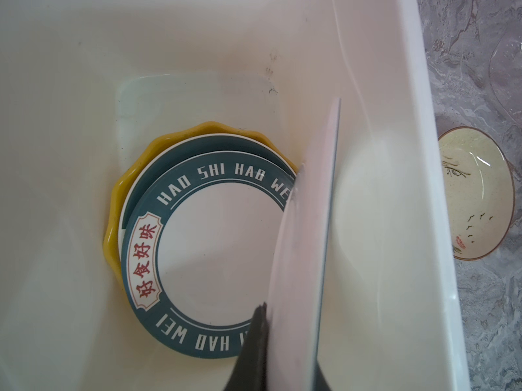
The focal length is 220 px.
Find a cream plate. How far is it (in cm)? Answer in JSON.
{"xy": [476, 171], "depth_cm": 35.1}
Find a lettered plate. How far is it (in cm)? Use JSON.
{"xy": [205, 219], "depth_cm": 20.6}
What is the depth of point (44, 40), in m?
0.15
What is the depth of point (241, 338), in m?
0.21
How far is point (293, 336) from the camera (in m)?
0.07
